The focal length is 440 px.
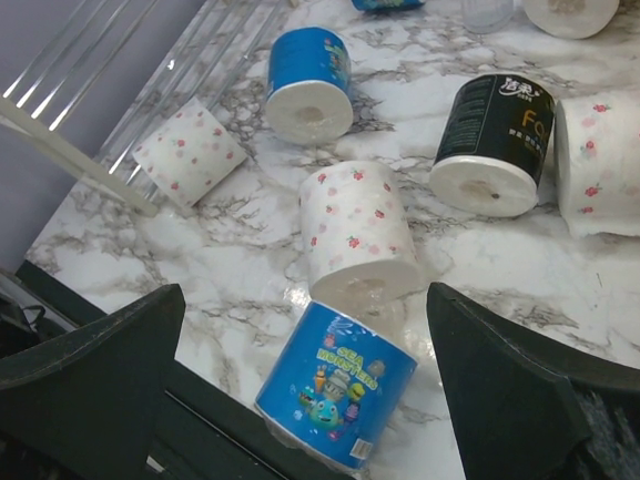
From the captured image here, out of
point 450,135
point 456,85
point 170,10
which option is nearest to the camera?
point 450,135

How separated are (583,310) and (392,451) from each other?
214 millimetres

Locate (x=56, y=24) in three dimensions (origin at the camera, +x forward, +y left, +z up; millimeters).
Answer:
(724, 447, 364)

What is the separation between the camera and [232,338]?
515 millimetres

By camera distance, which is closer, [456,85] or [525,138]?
[525,138]

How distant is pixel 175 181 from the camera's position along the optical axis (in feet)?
1.853

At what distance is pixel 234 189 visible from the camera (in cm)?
62.2

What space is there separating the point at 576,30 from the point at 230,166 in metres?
0.457

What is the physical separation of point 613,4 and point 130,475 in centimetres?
58.5

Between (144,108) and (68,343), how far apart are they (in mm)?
812

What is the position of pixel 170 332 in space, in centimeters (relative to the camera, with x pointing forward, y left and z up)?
(13.5, 4.6, -2.9)

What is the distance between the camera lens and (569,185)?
1.180 ft

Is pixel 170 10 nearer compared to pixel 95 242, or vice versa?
pixel 95 242

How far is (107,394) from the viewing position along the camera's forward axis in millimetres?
96

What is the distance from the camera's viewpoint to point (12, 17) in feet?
2.208

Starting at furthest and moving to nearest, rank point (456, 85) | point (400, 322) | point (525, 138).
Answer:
point (456, 85), point (400, 322), point (525, 138)

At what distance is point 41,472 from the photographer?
0.074 metres

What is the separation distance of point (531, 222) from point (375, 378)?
234 millimetres

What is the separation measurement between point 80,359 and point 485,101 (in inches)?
15.96

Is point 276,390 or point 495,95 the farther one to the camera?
point 495,95

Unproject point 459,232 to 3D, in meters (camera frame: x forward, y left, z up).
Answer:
(0.463, -0.149, 0.008)

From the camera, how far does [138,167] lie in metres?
0.718

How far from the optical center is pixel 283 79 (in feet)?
1.699
